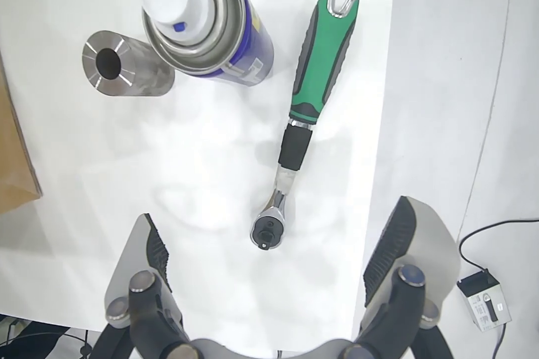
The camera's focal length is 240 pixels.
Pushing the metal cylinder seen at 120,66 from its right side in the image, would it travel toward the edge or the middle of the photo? the edge
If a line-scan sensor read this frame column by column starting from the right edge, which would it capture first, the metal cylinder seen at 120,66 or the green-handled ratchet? the green-handled ratchet
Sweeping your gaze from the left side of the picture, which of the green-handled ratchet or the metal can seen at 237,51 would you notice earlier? the metal can
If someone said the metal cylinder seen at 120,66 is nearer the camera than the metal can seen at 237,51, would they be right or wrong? wrong
